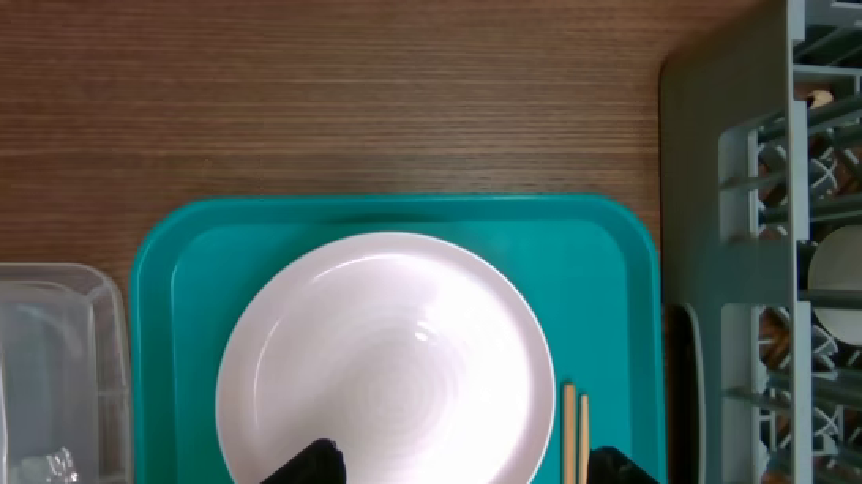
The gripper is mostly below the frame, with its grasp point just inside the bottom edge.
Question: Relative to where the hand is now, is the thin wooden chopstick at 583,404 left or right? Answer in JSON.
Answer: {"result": "right"}

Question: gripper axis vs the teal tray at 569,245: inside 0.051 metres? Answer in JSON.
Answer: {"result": false}

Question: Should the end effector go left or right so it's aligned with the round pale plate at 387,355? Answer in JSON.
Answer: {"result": "left"}

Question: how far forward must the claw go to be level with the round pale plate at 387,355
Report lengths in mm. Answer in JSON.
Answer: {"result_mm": 179}

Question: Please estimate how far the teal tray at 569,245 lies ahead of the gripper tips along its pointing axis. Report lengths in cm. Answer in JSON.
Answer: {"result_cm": 22.9}

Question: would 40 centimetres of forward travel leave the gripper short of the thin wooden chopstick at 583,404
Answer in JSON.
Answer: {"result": false}

